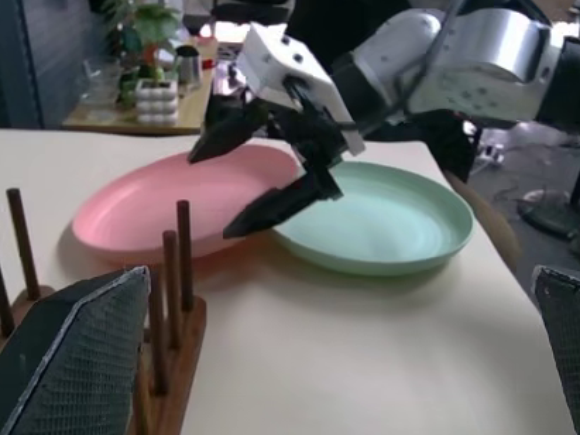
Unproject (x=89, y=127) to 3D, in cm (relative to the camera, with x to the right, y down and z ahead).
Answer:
(-40.5, -18.1, 113.0)

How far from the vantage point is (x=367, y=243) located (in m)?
0.474

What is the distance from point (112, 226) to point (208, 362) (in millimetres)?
175

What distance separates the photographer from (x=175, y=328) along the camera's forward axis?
0.324m

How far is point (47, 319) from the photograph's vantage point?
7.3 cm

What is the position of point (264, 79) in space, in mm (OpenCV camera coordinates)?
(-15, -83, 339)

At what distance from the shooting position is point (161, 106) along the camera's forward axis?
3.733 feet

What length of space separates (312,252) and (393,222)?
11.8 centimetres

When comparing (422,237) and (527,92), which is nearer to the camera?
(527,92)

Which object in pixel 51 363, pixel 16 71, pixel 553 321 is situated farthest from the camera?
pixel 16 71

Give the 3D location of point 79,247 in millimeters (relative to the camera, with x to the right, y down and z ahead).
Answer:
(-168, 24, 444)

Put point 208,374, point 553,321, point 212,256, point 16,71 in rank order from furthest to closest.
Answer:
point 16,71 → point 212,256 → point 208,374 → point 553,321

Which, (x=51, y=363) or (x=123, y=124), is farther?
(x=123, y=124)

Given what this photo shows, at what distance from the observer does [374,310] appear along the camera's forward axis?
39.6 centimetres

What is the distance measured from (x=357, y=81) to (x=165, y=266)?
0.187 metres

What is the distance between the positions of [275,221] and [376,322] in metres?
0.099

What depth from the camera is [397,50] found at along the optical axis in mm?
386

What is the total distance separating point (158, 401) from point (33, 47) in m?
0.927

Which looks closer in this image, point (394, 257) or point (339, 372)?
point (339, 372)

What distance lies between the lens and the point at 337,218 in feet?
1.686

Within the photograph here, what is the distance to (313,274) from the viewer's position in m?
0.429

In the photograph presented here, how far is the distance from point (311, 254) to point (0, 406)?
14.66 inches

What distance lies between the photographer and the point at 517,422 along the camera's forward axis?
0.309m
